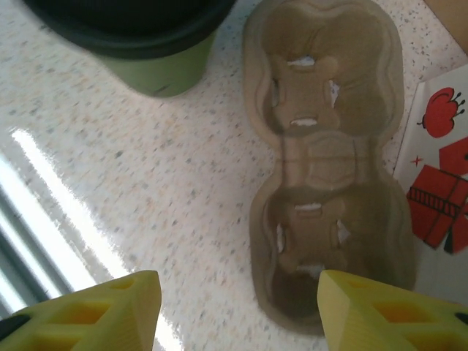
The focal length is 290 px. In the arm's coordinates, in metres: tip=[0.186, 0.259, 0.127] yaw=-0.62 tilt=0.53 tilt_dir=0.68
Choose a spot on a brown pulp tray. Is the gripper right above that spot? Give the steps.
Brown pulp tray: at (329, 168)
Spot straight below the gripper: (214, 235)
Gap right in the picture ≈ 0.068 m
Gap up in the picture ≈ 0.045 m
Picture right, in the arm's axes = (cos(yaw), sin(yaw)) = (cos(-0.62), sin(-0.62)) = (0.814, -0.581)
Picture up, in the arm's axes = (-sin(yaw), cos(yaw)) = (0.581, 0.814)
Move = gap right × picture right + gap up × picture up = 0.068 × (0.814, -0.581) + 0.045 × (0.581, 0.814) = (0.081, -0.003) m
New position = tip + move = (0.186, 0.259) + (0.081, -0.003) = (0.267, 0.256) m
Length of the move = √(0.081² + (-0.003)²) = 0.081 m
Lined up (within 0.02 m)? 0.081 ≥ 0.02, so no
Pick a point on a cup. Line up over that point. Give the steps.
Cup: at (157, 51)
Spot straight below the gripper: (214, 235)
Gap right in the picture ≈ -0.026 m
Gap up in the picture ≈ 0.080 m
Picture right, in the arm's axes = (cos(yaw), sin(yaw)) = (cos(-0.62), sin(-0.62)) = (0.814, -0.581)
Picture up, in the arm's axes = (-sin(yaw), cos(yaw)) = (0.581, 0.814)
Move = gap right × picture right + gap up × picture up = -0.026 × (0.814, -0.581) + 0.080 × (0.581, 0.814) = (0.025, 0.080) m
New position = tip + move = (0.186, 0.259) + (0.025, 0.080) = (0.211, 0.339) m
Length of the move = √(0.025² + 0.080²) = 0.084 m
Lined up already (within 0.02 m)? 0.084 ≥ 0.02, so no
